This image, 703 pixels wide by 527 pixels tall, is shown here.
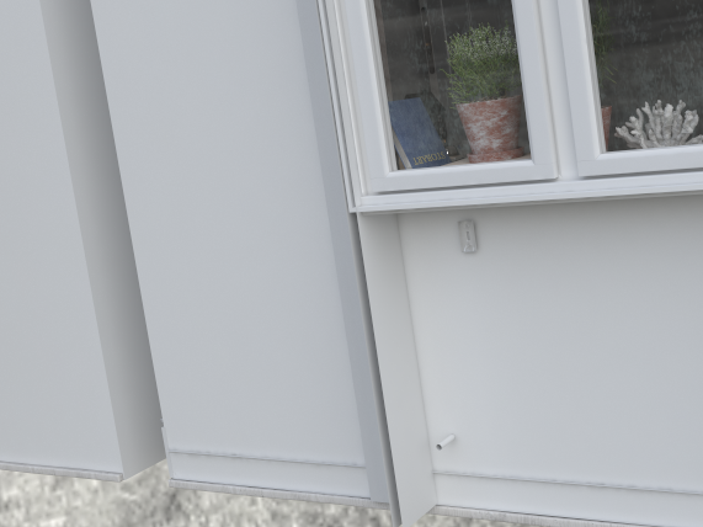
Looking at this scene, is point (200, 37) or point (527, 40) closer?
point (527, 40)

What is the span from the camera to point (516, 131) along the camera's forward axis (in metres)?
2.35

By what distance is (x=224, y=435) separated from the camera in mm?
3188

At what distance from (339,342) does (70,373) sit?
1051 millimetres

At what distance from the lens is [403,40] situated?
2.45 meters

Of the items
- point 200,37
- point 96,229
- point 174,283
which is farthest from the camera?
point 96,229

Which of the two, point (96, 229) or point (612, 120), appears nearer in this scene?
point (612, 120)

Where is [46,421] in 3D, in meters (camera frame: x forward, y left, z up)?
(3.61, 0.98, -0.51)

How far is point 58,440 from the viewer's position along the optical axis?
360 cm

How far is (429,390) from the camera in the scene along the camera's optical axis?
2.76 meters

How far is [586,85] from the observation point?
2211mm

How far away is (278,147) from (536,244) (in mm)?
755

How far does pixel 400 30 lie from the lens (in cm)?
245

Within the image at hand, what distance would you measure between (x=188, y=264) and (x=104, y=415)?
65cm

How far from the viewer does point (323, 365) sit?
293 centimetres

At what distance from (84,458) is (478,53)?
6.42 feet

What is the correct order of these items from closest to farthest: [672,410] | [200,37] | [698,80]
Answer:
1. [698,80]
2. [672,410]
3. [200,37]

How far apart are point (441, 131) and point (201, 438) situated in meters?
1.30

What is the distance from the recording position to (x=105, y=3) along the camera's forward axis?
3.08 m

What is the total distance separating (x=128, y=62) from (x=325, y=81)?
2.26 feet

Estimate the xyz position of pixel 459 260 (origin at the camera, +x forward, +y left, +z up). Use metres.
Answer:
(2.63, -0.26, 0.01)

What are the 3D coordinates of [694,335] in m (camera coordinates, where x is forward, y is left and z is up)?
(2.34, -0.75, -0.16)

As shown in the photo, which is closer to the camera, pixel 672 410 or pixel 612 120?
pixel 612 120
